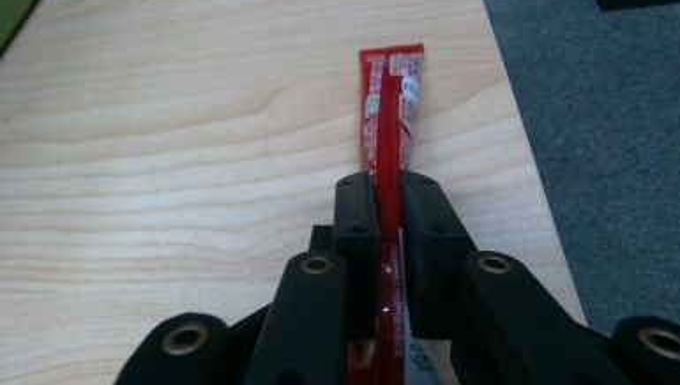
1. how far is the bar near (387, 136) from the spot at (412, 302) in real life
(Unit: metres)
0.055 m
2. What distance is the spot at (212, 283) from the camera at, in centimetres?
12.4 cm
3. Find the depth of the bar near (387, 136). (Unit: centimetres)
11.7 cm
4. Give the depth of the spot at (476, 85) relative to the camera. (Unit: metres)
0.149 m
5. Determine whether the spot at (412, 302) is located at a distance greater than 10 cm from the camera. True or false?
false
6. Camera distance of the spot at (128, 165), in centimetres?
15.7 cm
